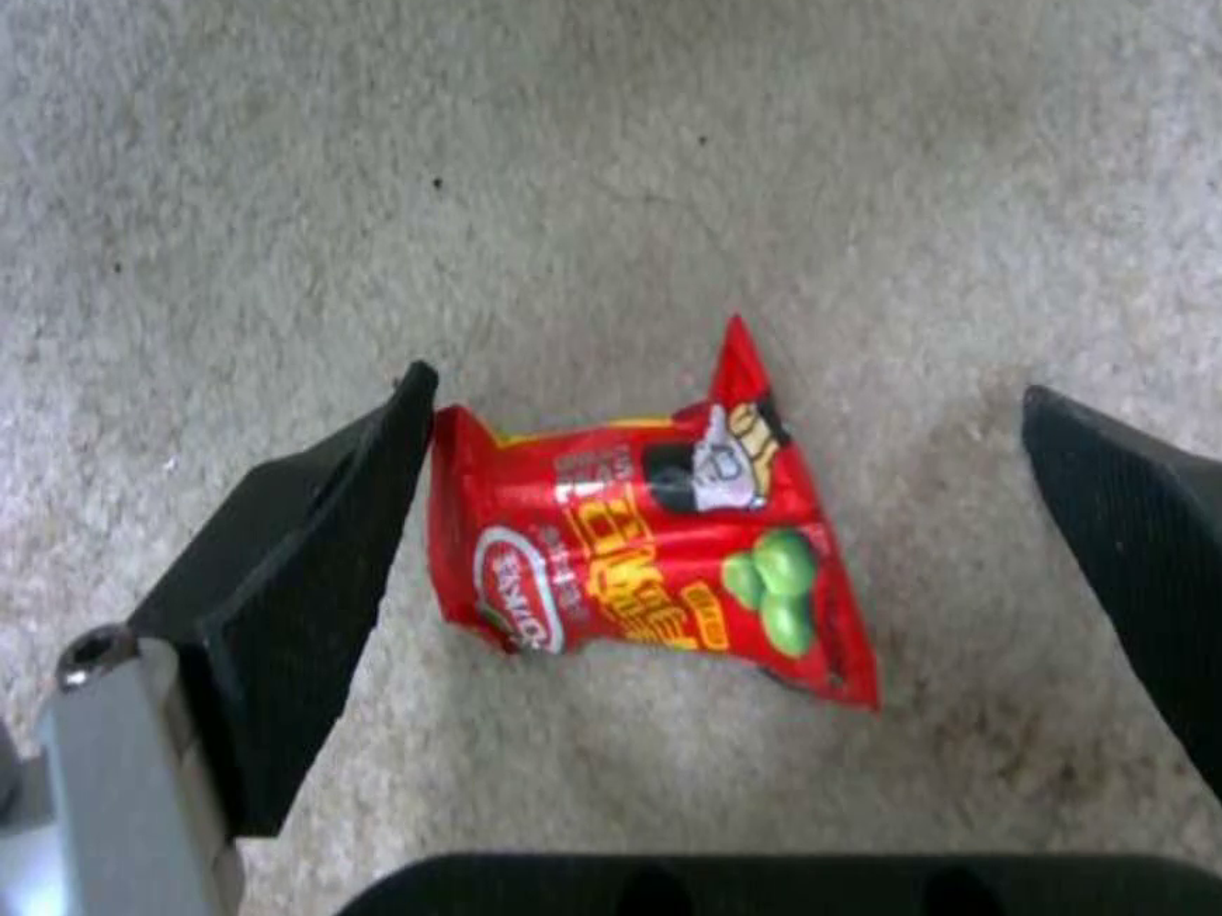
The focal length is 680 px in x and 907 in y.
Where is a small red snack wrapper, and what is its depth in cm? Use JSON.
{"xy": [649, 541], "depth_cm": 12.2}
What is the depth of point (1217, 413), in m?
0.127
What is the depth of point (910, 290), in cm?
13.8
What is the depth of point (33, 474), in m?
0.160
